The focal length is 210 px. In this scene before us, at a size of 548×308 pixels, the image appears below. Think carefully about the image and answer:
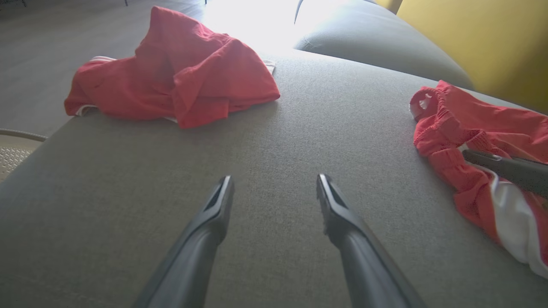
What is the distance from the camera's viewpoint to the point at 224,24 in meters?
1.619

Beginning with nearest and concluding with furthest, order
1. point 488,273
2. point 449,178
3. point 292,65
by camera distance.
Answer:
1. point 488,273
2. point 449,178
3. point 292,65

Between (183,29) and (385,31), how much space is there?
0.746 meters

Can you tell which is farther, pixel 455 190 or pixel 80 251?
pixel 455 190

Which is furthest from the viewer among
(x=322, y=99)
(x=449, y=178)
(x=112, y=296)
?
(x=322, y=99)

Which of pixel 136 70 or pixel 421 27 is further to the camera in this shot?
pixel 421 27

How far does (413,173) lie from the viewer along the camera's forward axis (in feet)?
0.669

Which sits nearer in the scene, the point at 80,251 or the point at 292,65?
the point at 80,251

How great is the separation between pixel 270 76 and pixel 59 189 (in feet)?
0.751

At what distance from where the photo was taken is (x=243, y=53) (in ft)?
0.730

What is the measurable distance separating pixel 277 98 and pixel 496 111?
29.3 centimetres

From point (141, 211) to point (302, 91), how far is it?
0.743 feet

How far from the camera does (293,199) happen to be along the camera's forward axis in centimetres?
17.4

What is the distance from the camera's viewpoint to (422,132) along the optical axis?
218 millimetres

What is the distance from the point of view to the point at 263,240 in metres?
0.153

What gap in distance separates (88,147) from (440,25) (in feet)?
3.834

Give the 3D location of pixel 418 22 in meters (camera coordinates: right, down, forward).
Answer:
(0.705, -0.600, 0.969)

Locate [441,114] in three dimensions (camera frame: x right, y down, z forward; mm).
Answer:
(174, -34, 210)

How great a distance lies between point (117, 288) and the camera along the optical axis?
0.127 meters

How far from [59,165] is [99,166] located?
0.127 ft

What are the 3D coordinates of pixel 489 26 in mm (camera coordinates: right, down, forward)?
(669, -373, 595)

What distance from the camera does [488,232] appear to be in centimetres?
16.6

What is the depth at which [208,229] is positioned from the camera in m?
0.076
